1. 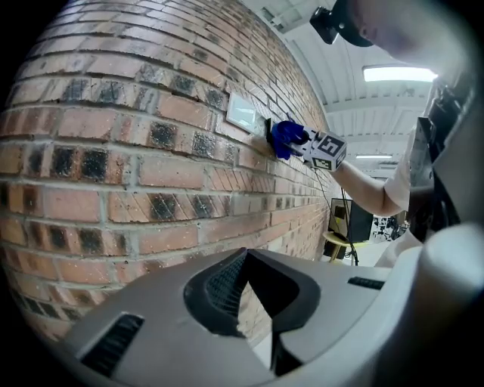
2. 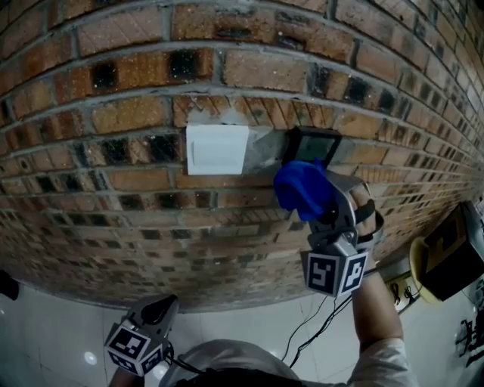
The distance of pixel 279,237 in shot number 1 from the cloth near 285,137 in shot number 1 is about 38.7 centimetres.
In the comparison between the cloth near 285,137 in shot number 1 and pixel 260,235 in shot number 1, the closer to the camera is the cloth near 285,137 in shot number 1.
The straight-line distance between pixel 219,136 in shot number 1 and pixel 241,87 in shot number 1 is 18.6 centimetres.
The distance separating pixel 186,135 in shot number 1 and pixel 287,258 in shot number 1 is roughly 24.1 centimetres.
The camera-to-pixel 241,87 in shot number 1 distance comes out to 26.2 centimetres.
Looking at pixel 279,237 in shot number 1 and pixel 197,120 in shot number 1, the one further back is pixel 279,237 in shot number 1.
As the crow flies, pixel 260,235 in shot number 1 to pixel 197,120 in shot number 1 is 36.5 centimetres.
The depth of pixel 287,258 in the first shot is 8.6 centimetres.
